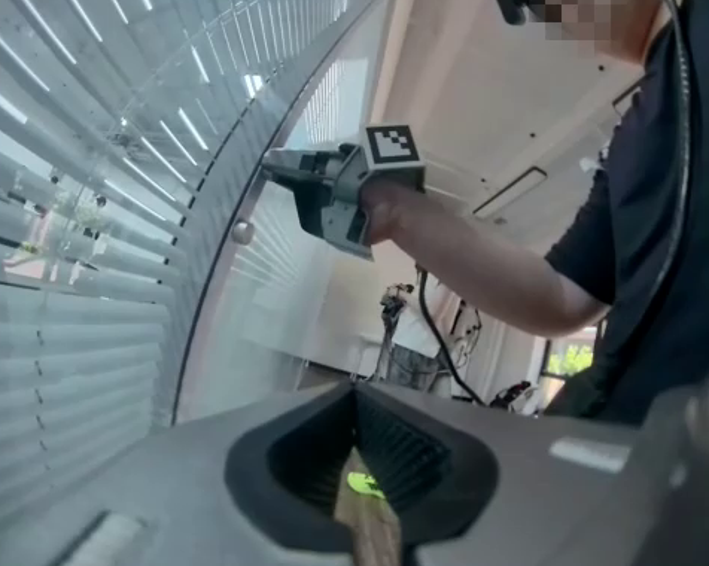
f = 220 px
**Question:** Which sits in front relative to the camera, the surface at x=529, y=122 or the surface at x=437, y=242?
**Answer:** the surface at x=437, y=242

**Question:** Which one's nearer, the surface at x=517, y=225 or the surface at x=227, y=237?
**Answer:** the surface at x=227, y=237

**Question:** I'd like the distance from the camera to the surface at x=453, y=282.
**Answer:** 26.6cm

